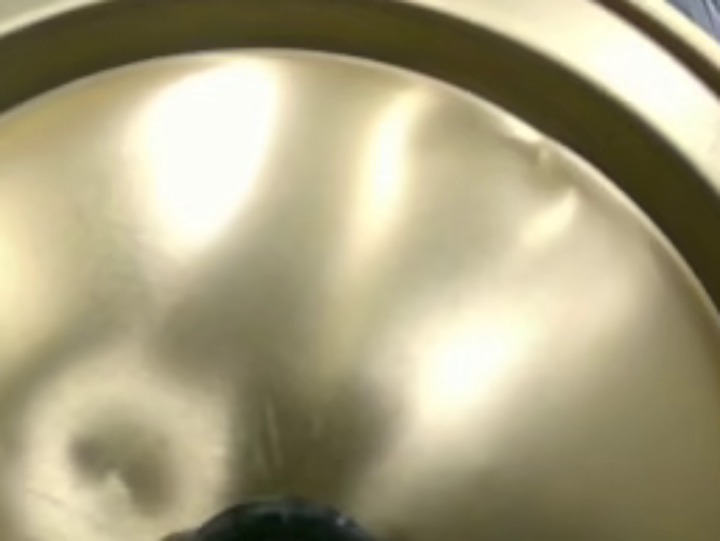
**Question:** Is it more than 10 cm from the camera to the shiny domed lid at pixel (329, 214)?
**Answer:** yep

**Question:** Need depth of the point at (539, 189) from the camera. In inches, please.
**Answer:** The depth is 6.1 in.

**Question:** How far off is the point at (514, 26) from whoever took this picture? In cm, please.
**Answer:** Somewhere near 15.1 cm.

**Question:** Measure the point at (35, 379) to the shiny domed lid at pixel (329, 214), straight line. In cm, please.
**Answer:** Approximately 4.6 cm.

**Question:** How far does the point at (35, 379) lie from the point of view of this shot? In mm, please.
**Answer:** Roughly 151 mm from the viewpoint.

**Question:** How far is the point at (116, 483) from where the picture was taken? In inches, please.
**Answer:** That's 5.9 in.

